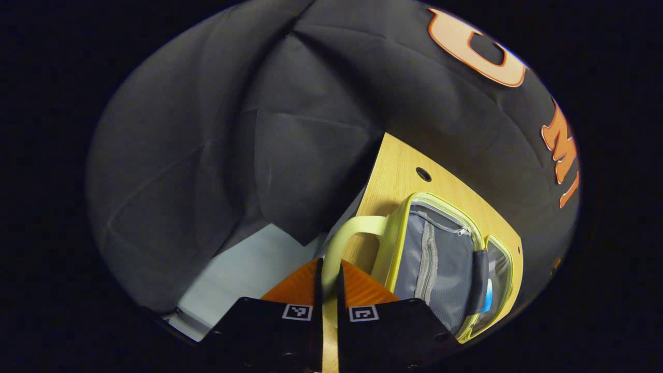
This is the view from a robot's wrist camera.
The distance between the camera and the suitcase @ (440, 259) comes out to 8 inches.
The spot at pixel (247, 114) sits 16 inches from the camera.
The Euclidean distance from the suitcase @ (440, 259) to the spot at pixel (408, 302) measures 8 inches.
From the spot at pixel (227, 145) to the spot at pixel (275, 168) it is 8 inches.
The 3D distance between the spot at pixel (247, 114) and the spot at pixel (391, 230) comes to 19 inches.
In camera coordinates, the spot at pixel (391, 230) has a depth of 7 inches.
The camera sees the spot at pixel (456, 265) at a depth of 7 inches.
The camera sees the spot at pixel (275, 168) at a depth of 23 inches.
